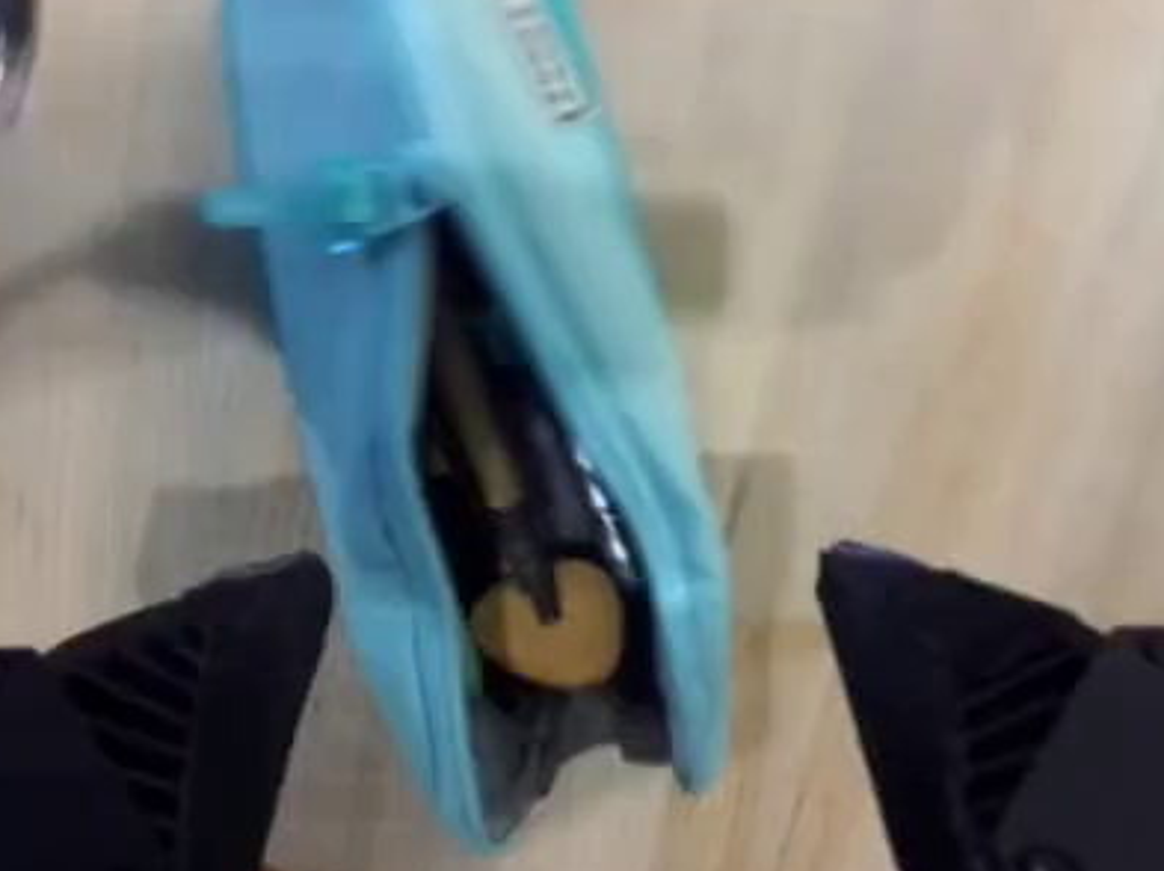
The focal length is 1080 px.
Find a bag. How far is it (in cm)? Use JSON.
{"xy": [430, 194], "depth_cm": 18.9}
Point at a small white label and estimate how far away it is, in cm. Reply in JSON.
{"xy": [558, 102], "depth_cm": 23.5}
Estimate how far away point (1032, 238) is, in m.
0.320
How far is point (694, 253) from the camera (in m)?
0.302
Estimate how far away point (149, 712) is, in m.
0.171
